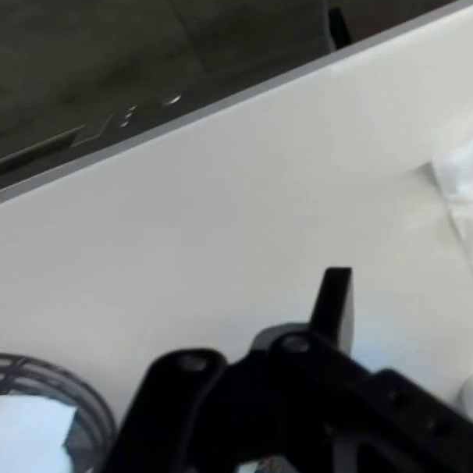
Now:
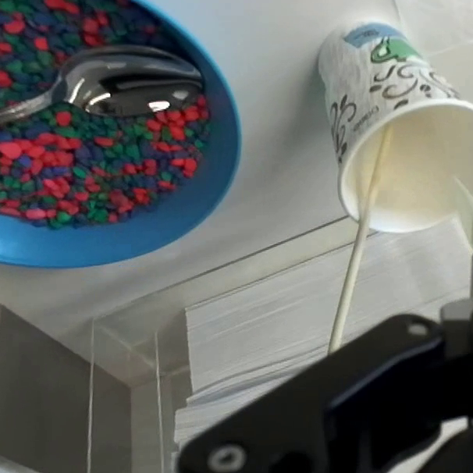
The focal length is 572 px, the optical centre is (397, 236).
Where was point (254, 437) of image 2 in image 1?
on the gripper
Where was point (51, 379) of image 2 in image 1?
out of view
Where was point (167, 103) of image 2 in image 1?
hidden
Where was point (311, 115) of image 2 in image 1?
hidden
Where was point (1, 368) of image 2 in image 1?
out of view
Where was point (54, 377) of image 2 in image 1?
out of view
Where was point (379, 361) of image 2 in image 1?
on the gripper
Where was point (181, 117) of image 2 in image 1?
hidden
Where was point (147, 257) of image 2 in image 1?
out of view
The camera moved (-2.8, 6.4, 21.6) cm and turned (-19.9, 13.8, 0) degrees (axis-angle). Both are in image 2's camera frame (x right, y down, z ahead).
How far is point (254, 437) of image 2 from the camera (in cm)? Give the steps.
Match in image 1: it moves with the camera, so can't triangulate
Depth by eye ≈ 8.9 cm
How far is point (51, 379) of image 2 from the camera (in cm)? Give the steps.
Match in image 1: out of view, so can't triangulate
Depth by eye ≈ 44.2 cm
